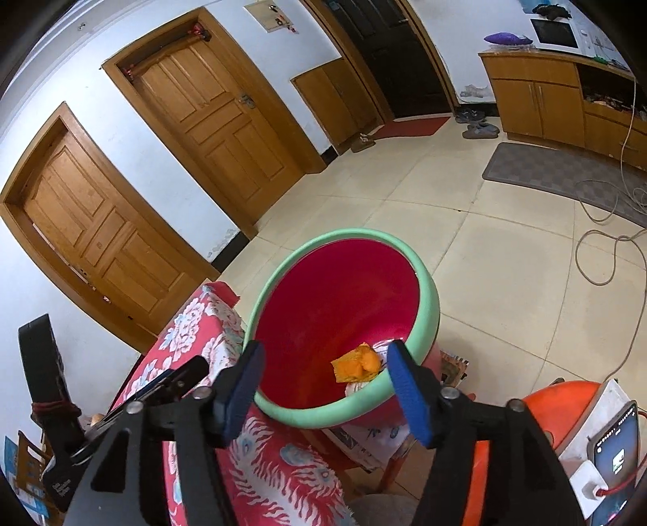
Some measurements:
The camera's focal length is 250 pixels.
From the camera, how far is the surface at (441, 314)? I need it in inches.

29.0

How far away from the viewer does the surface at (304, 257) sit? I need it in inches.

14.1

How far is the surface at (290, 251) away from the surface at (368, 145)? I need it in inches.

50.0

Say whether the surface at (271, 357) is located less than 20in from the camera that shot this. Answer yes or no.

yes

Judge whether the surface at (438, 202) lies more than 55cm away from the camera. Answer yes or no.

yes

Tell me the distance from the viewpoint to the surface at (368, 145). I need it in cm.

195.5

